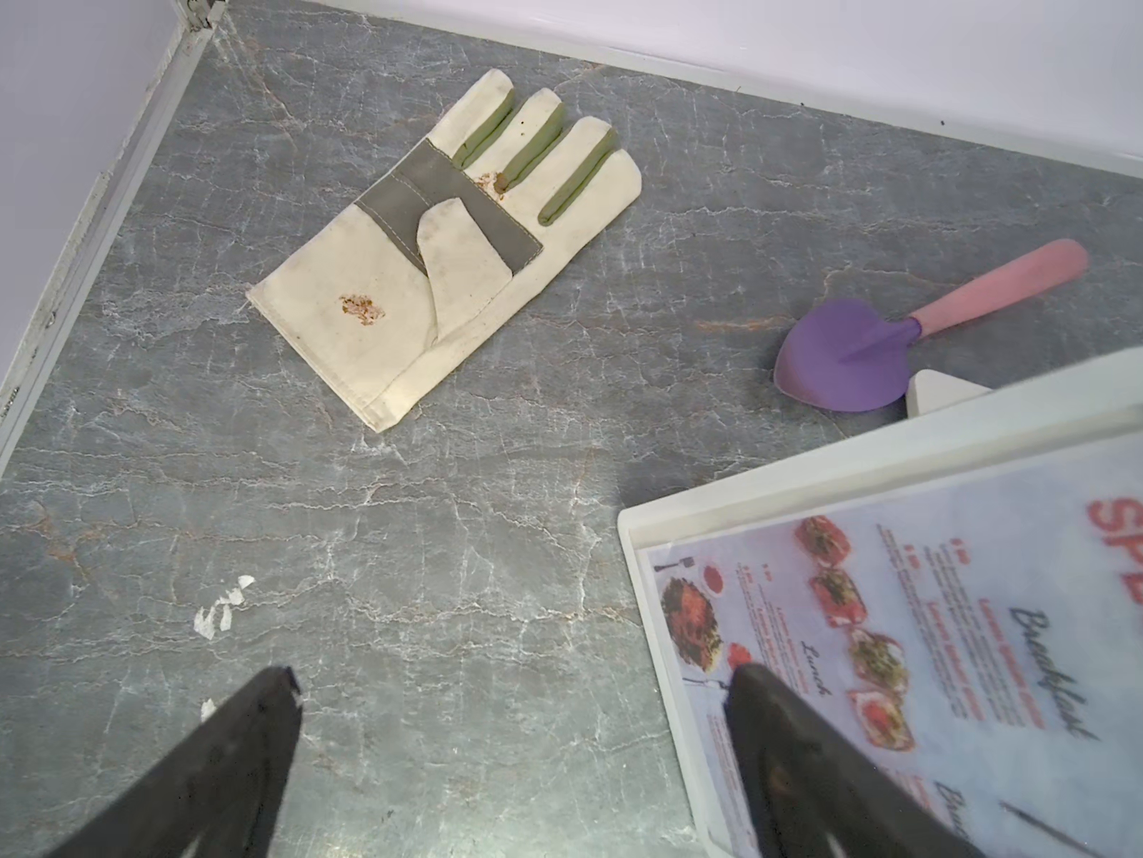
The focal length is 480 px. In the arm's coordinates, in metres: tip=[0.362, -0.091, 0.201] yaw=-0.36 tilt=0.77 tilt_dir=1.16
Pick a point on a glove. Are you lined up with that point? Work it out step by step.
Glove: pixel (454, 239)
Spot straight below the gripper: (483, 622)
Offset right in the picture ≈ -0.023 m
Offset up in the picture ≈ 0.228 m
Picture right, in the arm's axes = (cos(yaw), sin(yaw)) = (cos(-0.36), sin(-0.36)) = (0.936, -0.352)
Picture up, in the arm's axes = (-sin(yaw), cos(yaw)) = (0.352, 0.936)
Move = offset right · picture right + offset up · picture up = -0.023 · (0.936, -0.352) + 0.228 · (0.352, 0.936) = (0.059, 0.222) m
Goal = tip + move = (0.362, -0.091) + (0.059, 0.222) = (0.421, 0.131) m
Length of the move = √(0.059² + 0.222²) = 0.230 m
Lined up (within 0.02 m)? 0.230 ≥ 0.02, so no
